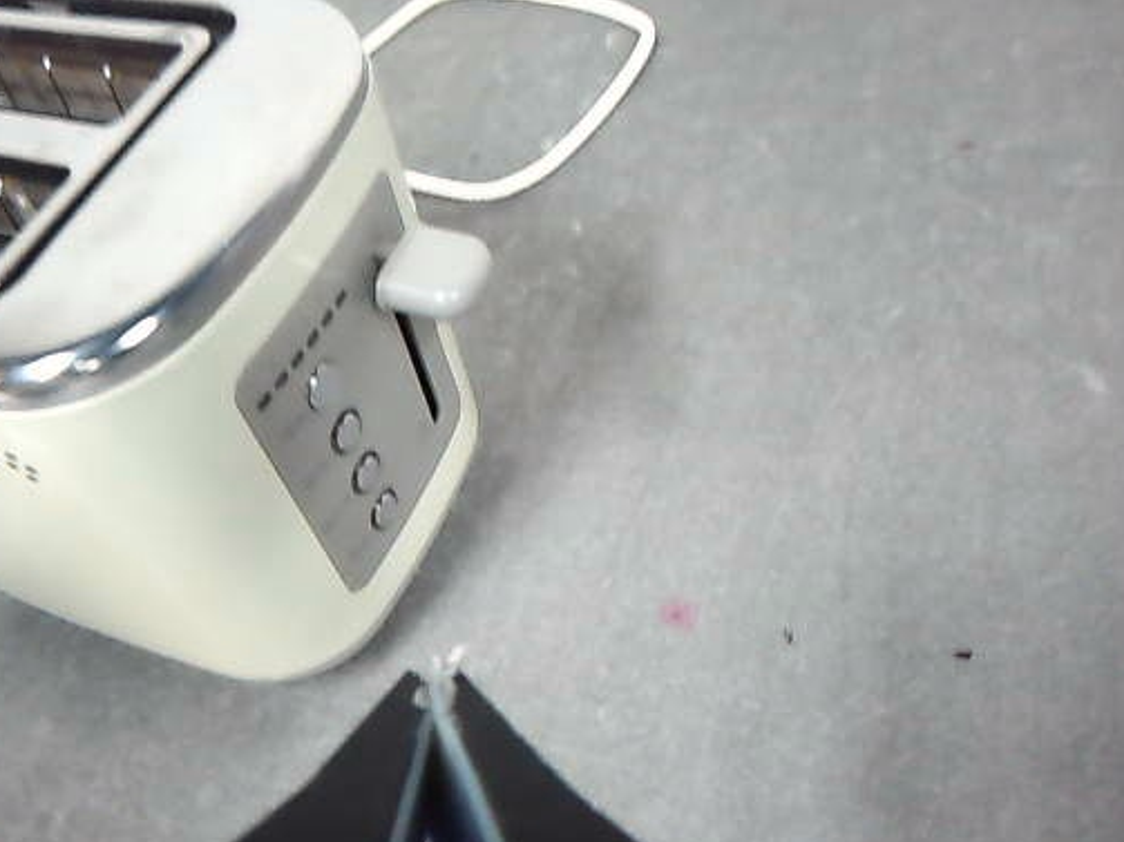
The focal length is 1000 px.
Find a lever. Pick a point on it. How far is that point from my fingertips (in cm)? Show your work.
Where the fingertips would meet: pixel (450, 689), depth ≈ 13.4 cm
Lever: pixel (430, 271), depth ≈ 28.0 cm
Forward = object depth − fingertip depth = 28.0 − 13.4 = 14.6 cm
Right of the fingertips ≈ -0.6 cm
Down from the fingertips ≈ -8.8 cm
Total distance = √(forward² + right² + down²) = √(14.6² + (-0.6)² + (-8.8)²) = 17.1 cm
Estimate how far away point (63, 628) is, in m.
0.410
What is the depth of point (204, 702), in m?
0.378
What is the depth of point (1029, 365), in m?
0.378
